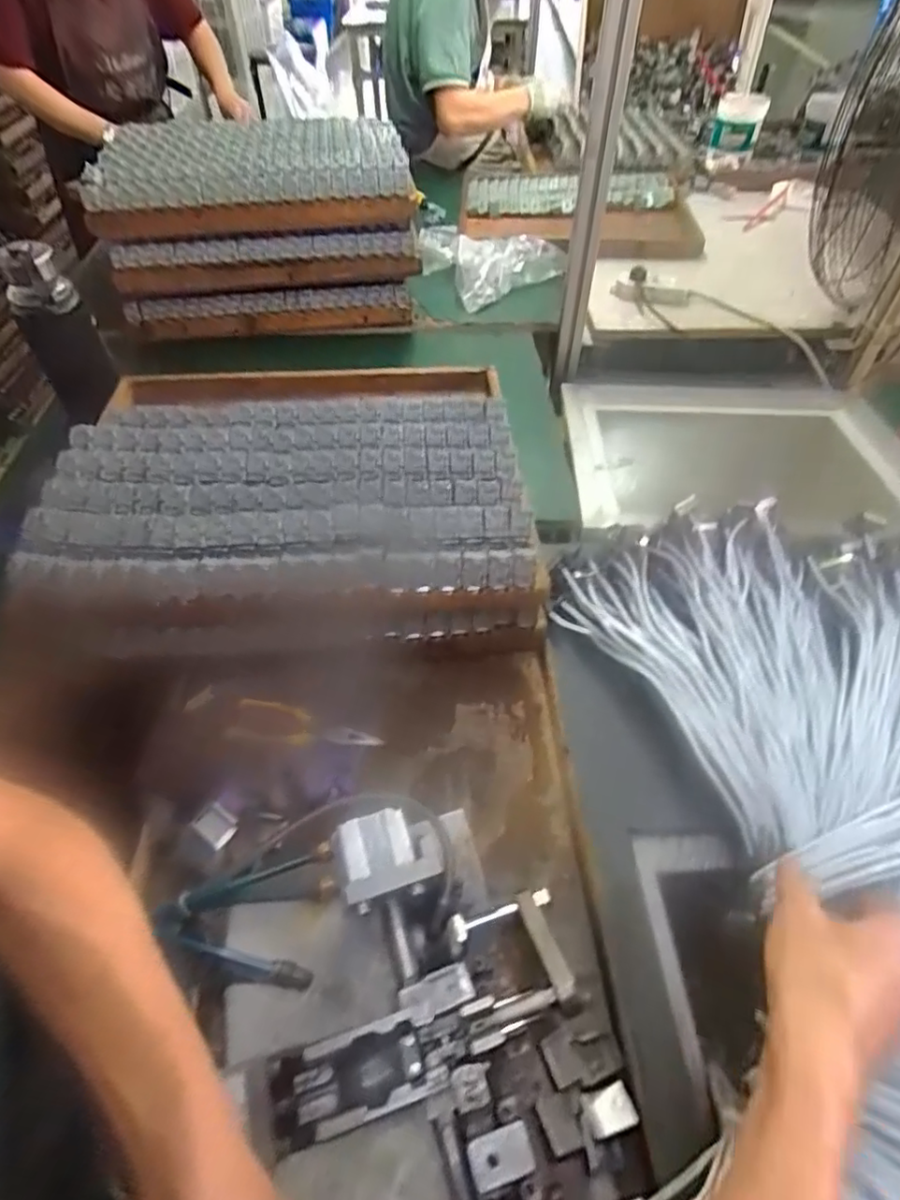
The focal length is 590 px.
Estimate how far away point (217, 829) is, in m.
0.51
